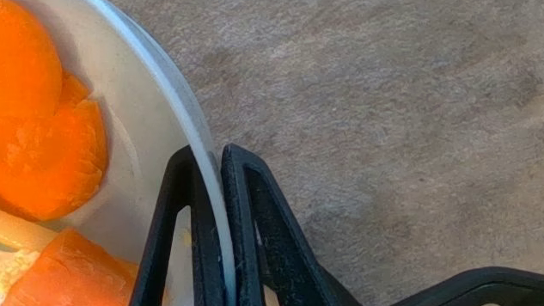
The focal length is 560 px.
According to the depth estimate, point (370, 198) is 790 millimeters from the camera.
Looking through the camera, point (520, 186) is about 794 millimeters away.
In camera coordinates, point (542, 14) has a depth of 741 millimeters.
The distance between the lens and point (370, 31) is 736 millimeters.
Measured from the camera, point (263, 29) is 731 millimeters away.
